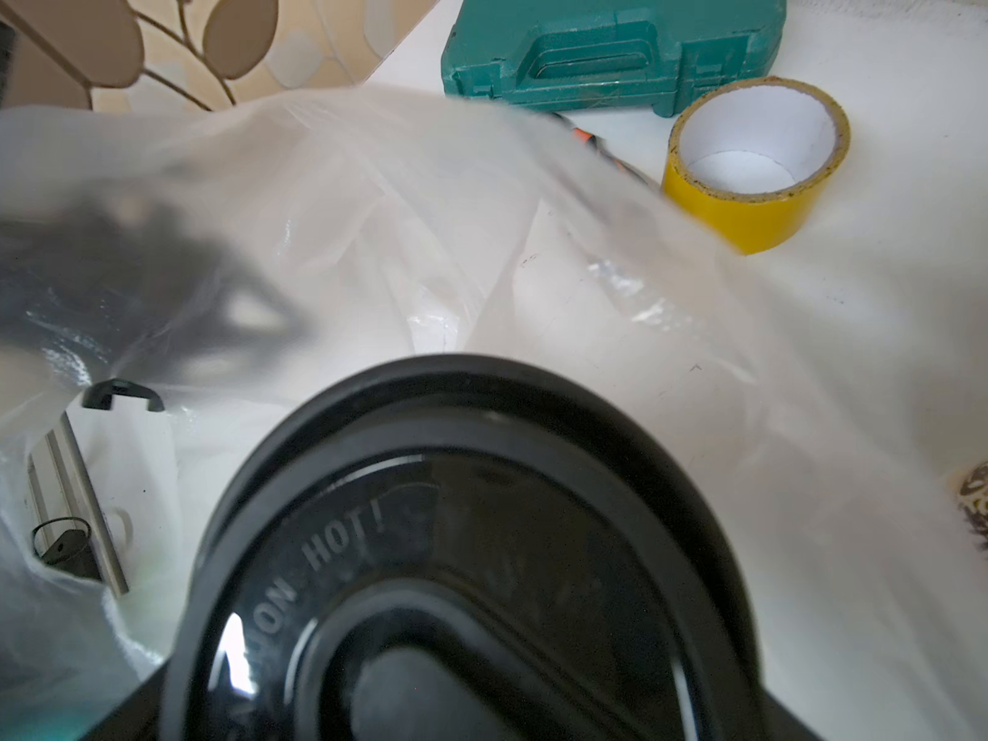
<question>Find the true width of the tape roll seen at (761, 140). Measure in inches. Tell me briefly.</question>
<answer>To grasp the tape roll seen at (761, 140), the gripper must open about 3.5 inches.</answer>
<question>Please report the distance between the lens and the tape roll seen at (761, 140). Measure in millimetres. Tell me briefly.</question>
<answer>The tape roll seen at (761, 140) sits 278 millimetres from the camera.</answer>
